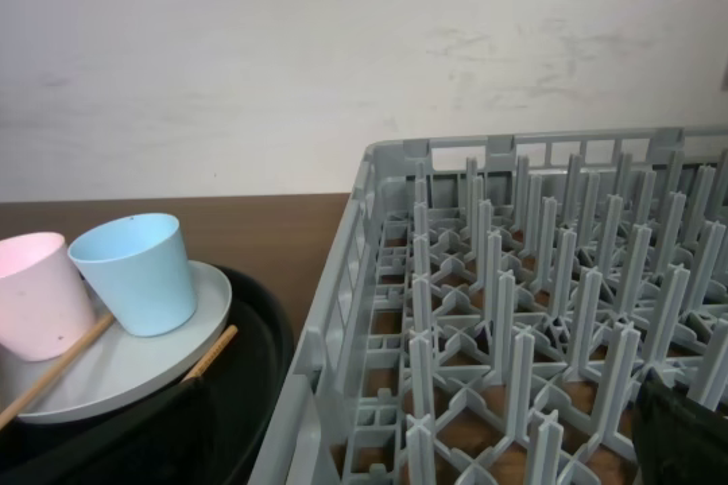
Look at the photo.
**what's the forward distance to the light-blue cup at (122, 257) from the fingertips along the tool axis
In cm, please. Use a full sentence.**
Depth-wise, along the approach, the light-blue cup at (122, 257) lies in front of the fingers by 21.1 centimetres.

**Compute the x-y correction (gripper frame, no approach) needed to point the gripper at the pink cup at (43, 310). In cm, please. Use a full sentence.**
The in-plane displacement from the gripper axis to the pink cup at (43, 310) amounts to 28.8 centimetres left and 11.3 centimetres down.

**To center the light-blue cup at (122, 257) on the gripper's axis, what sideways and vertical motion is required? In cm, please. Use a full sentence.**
To line the gripper up with the light-blue cup at (122, 257) in its own frame, it should move 22.2 centimetres left and 7.2 centimetres down.

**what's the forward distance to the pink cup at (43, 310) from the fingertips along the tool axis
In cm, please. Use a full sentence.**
Depth-wise, along the approach, the pink cup at (43, 310) lies in front of the fingers by 20.2 centimetres.

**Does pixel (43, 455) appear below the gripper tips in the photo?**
Yes.

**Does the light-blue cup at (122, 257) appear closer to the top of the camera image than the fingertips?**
Yes.

